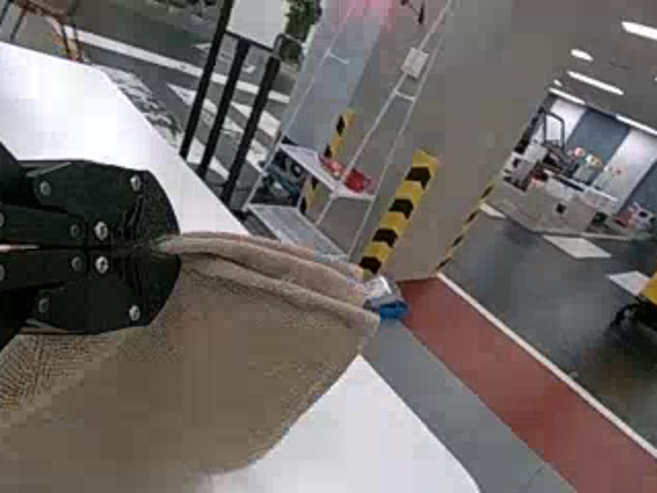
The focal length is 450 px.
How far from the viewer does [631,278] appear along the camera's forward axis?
6397 mm

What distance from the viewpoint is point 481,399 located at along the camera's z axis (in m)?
2.034

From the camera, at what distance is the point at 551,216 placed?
6.576 m

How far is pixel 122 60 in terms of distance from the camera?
4.672m

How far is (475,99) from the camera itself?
7.176ft

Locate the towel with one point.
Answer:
[247, 370]

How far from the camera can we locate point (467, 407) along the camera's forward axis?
193.3cm

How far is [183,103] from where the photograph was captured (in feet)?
14.142

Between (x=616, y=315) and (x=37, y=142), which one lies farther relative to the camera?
(x=616, y=315)

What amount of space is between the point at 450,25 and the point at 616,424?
2.264 metres

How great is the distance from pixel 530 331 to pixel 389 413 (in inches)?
113.63

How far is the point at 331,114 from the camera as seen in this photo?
2766 millimetres

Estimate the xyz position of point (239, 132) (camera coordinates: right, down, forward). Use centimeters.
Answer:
(-83.6, -106.8, 416.9)

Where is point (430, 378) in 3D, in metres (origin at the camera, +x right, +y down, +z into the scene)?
(0.458, 0.597, 2.007)

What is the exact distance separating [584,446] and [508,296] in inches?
57.63

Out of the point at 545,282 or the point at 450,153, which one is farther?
the point at 545,282

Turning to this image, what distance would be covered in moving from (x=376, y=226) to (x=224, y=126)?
232.5 cm
